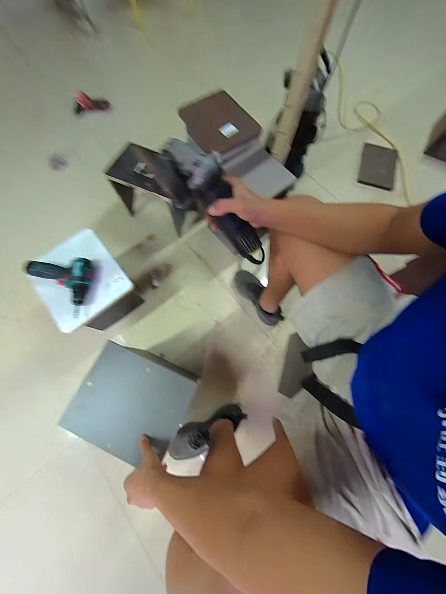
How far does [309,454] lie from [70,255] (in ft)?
2.852

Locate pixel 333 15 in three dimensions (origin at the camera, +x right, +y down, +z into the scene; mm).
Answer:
(305, -781, 578)

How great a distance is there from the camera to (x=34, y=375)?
857mm

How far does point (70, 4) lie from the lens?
1409mm

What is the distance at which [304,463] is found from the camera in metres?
0.357

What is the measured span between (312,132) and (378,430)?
1.117 m

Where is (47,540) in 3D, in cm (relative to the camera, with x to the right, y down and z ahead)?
(-58.5, 81.4, 69.7)

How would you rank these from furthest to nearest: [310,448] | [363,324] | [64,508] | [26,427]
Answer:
[26,427]
[64,508]
[363,324]
[310,448]

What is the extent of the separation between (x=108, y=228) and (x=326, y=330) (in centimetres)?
118.0

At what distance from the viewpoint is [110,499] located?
767 millimetres

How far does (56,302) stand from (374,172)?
5.424 feet

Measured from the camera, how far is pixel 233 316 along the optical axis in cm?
92.9

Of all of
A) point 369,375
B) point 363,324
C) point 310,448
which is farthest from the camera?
point 363,324

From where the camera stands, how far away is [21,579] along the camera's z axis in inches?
25.78

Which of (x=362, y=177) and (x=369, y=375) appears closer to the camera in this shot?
(x=369, y=375)

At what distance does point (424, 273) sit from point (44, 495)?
5.180 ft

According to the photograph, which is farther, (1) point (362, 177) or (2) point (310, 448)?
(1) point (362, 177)

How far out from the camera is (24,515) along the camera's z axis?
717mm

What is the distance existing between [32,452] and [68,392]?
0.236 metres

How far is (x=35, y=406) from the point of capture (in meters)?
0.825

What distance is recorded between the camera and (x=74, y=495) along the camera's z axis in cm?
74.7

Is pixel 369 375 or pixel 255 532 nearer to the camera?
pixel 255 532

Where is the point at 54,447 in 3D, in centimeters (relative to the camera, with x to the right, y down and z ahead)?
(-63.1, 56.6, 78.3)
